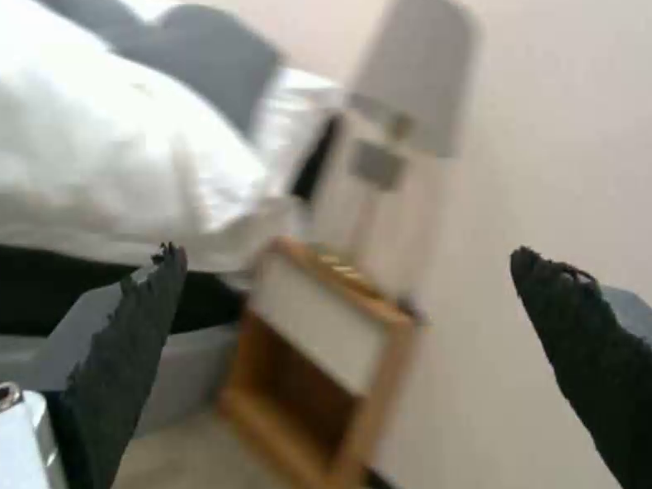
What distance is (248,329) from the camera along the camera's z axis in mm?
1140

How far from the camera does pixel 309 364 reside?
136.5 centimetres

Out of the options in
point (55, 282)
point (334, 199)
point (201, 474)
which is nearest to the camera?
point (55, 282)

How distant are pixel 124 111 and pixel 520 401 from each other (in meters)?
1.099

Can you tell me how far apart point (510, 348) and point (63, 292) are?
1.085m

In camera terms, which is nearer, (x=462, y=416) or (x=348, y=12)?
(x=462, y=416)

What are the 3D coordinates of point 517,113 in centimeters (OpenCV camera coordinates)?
(54.7, -28.1, 117.4)

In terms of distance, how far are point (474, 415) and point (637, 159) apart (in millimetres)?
652

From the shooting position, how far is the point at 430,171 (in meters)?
1.273

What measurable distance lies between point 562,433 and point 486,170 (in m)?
0.576

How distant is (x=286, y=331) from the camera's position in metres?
1.066

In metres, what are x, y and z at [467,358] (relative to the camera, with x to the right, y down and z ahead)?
(0.413, 0.250, 1.176)

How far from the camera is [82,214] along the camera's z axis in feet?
2.217

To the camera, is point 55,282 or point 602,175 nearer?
point 55,282

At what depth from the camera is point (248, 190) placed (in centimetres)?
84.5

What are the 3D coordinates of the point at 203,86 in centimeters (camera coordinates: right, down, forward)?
(-33.2, -32.0, 109.9)

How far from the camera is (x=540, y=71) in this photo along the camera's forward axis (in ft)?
3.795

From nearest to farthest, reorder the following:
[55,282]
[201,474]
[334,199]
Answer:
[55,282], [201,474], [334,199]

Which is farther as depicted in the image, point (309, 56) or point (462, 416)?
point (309, 56)

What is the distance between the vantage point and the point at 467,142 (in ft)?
4.030

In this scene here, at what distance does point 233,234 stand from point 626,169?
1001 millimetres

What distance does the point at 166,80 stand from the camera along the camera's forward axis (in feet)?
2.913

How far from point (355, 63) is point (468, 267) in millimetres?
640
